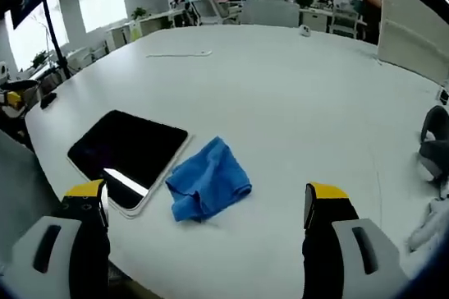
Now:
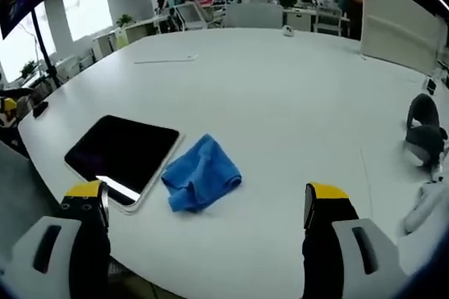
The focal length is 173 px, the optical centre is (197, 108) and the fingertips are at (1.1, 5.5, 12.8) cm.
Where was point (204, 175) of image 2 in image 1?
[212, 182]
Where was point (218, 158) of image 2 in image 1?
[228, 163]
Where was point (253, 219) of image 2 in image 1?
[260, 232]
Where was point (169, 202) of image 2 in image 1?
[172, 210]
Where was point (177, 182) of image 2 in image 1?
[183, 188]
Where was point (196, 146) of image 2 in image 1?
[205, 149]
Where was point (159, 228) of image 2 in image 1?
[161, 236]
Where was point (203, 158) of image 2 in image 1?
[212, 162]
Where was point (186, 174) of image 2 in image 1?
[193, 179]
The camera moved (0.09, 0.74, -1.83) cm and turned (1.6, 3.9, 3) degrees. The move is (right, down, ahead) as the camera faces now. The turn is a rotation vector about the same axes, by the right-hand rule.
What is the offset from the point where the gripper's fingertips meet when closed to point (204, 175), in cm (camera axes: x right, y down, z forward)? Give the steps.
Same point in image 1: (212, 182)
Lens distortion: too large to triangulate
Estimated depth ~ 19.5 cm
Right of the camera ~ 0.8 cm
Down from the camera ~ 7.9 cm
From the fingertips = (right, down, depth) - fingertips = (0.8, 7.9, 19.5) - (1.1, 5.5, 12.8) = (-0.3, 2.4, 6.7) cm
Between the fingers? no
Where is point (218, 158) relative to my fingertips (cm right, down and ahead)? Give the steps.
Same point in image 1: (228, 163)
Lens distortion: small
With the camera's turn undone = (228, 163) rotated by (-1.6, -3.9, -3) degrees = (219, 166)
Parallax in y = 166 - 158 = 8 px, too small to triangulate
Estimated depth ~ 22.0 cm
Right of the camera ~ 2.8 cm
Down from the camera ~ 6.6 cm
From the fingertips = (right, down, depth) - fingertips = (2.8, 6.6, 22.0) - (1.1, 5.5, 12.8) = (1.7, 1.1, 9.2) cm
Between the fingers? no
